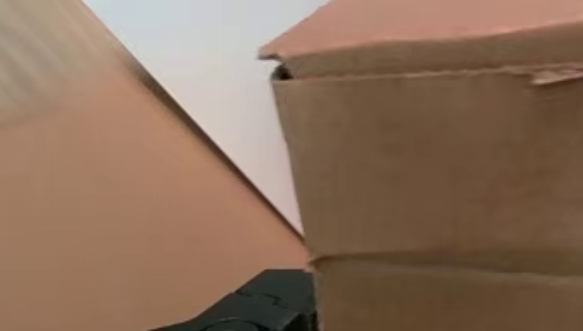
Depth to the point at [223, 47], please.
Estimated at 40.9 centimeters.
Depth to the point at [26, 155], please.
Estimated at 36.7 centimeters.
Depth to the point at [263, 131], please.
Estimated at 42.3 centimeters.
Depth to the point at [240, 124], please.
Estimated at 42.5 centimeters.
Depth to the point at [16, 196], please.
Estimated at 34.7 centimeters.
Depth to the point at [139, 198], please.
Estimated at 38.9 centimeters.
